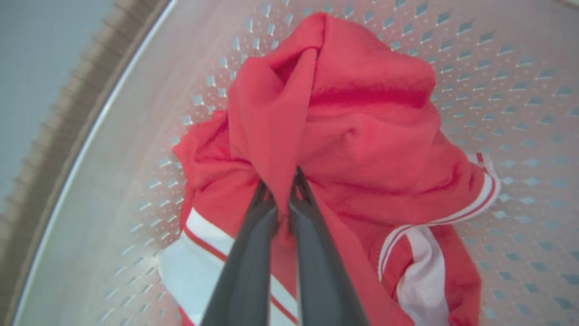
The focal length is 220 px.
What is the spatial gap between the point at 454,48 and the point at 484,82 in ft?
0.097

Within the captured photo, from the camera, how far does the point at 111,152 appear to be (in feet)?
0.326

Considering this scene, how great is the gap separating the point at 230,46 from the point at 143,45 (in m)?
0.049

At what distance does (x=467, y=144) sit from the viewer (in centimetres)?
16.5

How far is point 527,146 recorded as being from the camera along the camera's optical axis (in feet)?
0.415

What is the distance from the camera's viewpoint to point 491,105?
0.137m

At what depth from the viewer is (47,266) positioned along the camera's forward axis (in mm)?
89

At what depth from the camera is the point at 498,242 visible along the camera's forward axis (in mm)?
133

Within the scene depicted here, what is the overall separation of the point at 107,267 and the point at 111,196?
45mm

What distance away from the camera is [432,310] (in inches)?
5.14

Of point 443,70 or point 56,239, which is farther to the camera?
point 443,70

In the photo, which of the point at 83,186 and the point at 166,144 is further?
the point at 166,144

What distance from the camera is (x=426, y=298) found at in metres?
0.130

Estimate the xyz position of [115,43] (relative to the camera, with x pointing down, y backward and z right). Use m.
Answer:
(-0.044, -0.082, -0.067)

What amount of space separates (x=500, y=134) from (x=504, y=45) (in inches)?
2.47

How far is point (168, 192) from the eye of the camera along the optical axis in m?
0.148

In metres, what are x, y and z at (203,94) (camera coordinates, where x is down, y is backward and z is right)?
(-0.037, -0.134, -0.052)

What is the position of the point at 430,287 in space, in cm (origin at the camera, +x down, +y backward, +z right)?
(8.0, -13.0, 8.5)

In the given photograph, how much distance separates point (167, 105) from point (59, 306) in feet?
0.364

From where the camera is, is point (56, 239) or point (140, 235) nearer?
point (56, 239)

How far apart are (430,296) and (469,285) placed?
0.025 meters
